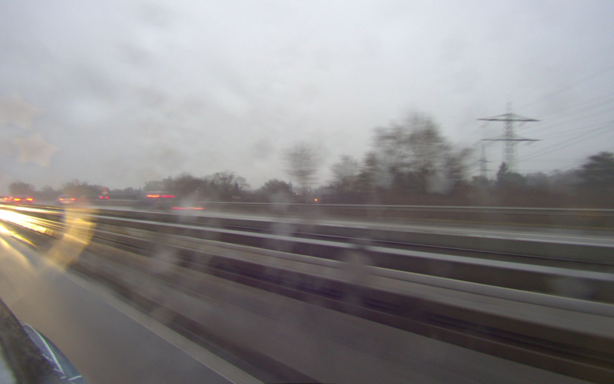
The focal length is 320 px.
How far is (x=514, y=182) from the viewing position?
1815cm

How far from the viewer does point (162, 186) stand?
118 inches

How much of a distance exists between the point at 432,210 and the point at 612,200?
7761mm

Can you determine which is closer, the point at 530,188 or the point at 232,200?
the point at 530,188

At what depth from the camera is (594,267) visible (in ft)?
10.3

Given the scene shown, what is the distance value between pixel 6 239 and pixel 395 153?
35.2 m

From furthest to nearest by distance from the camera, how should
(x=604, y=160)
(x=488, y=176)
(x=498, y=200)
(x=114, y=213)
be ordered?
(x=604, y=160), (x=488, y=176), (x=498, y=200), (x=114, y=213)

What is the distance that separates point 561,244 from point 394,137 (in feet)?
118

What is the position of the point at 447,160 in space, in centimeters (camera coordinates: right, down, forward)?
(1600, -323, 3502)

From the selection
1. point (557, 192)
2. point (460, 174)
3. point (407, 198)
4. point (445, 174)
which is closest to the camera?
point (557, 192)

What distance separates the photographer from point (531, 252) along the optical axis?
3297 mm

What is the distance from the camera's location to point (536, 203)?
1619 centimetres

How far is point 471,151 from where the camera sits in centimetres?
3326

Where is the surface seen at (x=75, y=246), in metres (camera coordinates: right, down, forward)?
(-6.67, 1.60, 9.38)

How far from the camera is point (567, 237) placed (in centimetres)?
301

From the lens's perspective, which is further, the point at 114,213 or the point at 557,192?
the point at 557,192

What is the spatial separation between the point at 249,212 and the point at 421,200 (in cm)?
1659

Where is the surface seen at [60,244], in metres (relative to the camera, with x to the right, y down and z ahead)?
(-7.57, 1.62, 9.97)

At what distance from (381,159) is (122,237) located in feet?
110

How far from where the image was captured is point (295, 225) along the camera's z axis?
5.28 meters

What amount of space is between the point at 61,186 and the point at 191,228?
483 cm

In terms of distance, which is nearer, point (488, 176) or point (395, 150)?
point (488, 176)

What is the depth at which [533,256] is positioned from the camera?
3458 mm
